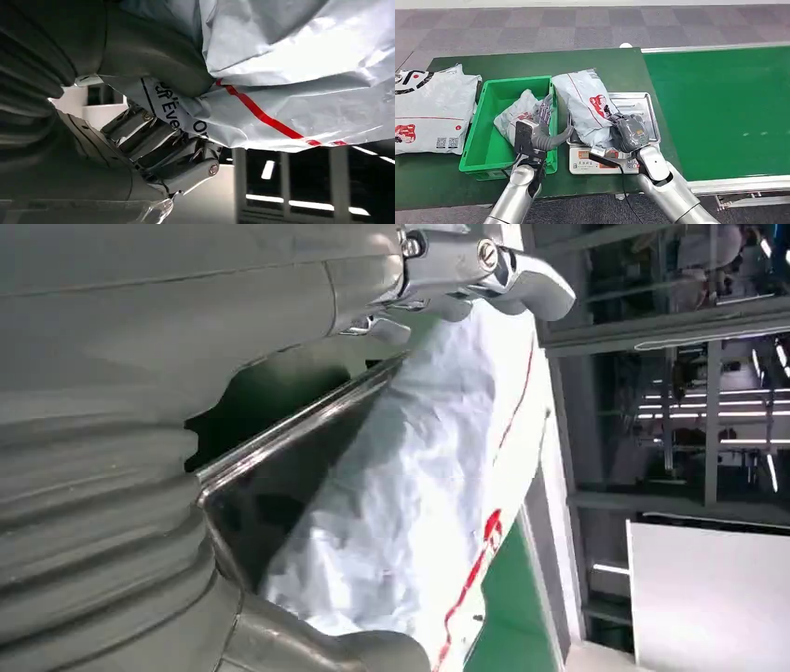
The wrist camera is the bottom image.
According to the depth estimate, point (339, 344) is 15.2 in from the camera.
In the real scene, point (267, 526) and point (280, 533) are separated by 0.5 in, point to point.
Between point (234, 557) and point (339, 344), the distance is 9.2 in.
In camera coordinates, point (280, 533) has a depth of 9.8 in.
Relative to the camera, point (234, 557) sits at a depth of 8.7 in.
